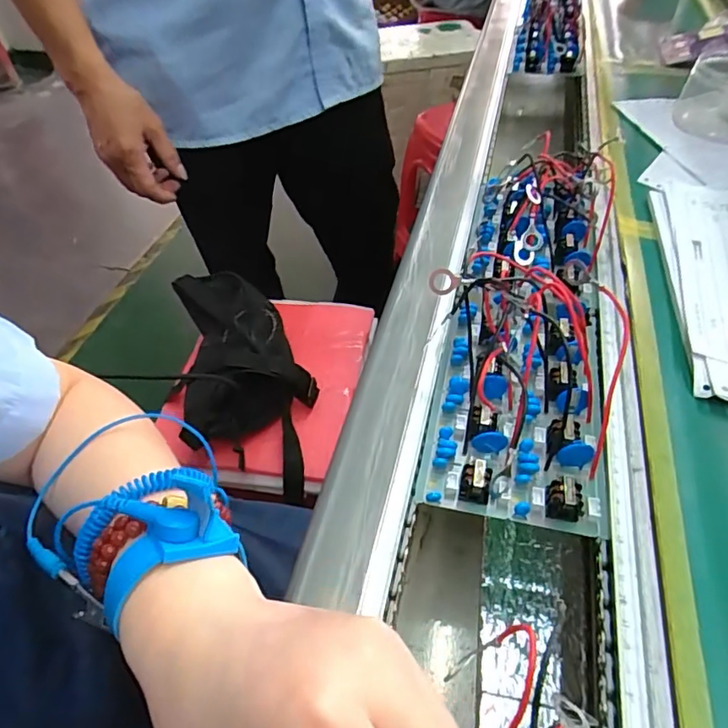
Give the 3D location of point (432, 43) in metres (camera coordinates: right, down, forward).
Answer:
(0.188, -0.875, 1.411)

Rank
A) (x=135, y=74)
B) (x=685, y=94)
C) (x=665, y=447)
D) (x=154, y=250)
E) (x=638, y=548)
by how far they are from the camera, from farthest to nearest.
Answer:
(x=154, y=250)
(x=135, y=74)
(x=685, y=94)
(x=665, y=447)
(x=638, y=548)

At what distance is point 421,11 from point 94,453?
2.034m

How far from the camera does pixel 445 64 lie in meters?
1.413

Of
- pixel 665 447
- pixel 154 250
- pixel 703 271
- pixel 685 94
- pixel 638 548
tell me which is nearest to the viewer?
pixel 638 548

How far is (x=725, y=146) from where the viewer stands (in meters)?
0.509

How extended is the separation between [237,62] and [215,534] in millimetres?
574

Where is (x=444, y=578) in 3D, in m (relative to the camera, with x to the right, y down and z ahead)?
(0.055, 0.146, 0.352)

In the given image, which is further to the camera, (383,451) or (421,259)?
(421,259)

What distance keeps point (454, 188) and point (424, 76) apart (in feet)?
3.830

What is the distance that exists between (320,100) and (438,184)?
0.317 meters

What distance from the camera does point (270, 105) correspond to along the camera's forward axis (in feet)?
2.170

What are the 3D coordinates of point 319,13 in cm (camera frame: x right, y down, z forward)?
(-5.4, -42.9, 63.2)

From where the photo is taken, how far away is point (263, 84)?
63.3 centimetres

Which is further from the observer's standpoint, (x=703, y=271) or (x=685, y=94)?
(x=685, y=94)

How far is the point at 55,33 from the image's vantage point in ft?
1.835

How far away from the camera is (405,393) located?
1.057ft

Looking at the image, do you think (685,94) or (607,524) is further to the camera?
(685,94)

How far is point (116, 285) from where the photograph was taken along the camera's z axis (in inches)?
66.73

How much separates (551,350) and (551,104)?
2.506 feet

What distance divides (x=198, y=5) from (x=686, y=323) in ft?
1.924

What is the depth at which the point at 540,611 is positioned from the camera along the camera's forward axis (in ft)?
1.085

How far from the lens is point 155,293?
68.85 inches
